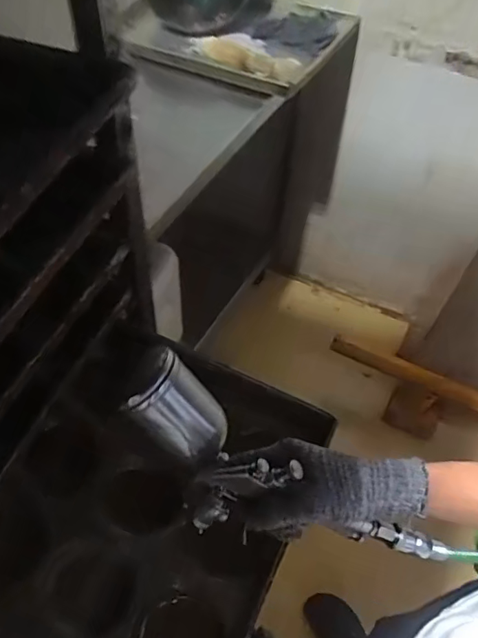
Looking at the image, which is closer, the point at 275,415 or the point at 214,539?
the point at 214,539

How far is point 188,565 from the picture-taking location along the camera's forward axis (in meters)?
0.54

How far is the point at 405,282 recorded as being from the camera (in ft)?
7.42

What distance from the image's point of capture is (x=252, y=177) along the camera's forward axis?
2.15 metres

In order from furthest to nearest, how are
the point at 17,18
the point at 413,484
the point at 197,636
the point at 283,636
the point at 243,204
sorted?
the point at 243,204 → the point at 283,636 → the point at 17,18 → the point at 197,636 → the point at 413,484

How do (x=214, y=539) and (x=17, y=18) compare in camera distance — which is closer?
(x=214, y=539)

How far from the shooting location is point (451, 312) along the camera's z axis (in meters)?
1.39

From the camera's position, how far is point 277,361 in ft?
6.23

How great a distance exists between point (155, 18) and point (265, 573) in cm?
136.2

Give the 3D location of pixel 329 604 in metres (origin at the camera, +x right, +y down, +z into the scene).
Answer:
(0.236, 0.755, 1.251)

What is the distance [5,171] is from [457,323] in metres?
1.26

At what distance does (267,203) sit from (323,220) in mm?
404

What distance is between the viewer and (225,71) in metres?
1.23

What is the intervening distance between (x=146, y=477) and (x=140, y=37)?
4.225ft

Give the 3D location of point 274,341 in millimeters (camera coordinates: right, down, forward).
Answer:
(128, 97, 1920)

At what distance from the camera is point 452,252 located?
1.47 m

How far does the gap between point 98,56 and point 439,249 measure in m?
1.25

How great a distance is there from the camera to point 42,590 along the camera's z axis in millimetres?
502

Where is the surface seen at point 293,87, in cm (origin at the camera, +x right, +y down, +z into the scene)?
(11.0, -48.7, 118.0)

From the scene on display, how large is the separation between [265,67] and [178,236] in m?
1.18

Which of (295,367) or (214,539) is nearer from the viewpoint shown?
(214,539)

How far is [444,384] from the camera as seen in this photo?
150.9 cm

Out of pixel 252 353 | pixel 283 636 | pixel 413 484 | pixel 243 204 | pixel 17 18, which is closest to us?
pixel 413 484
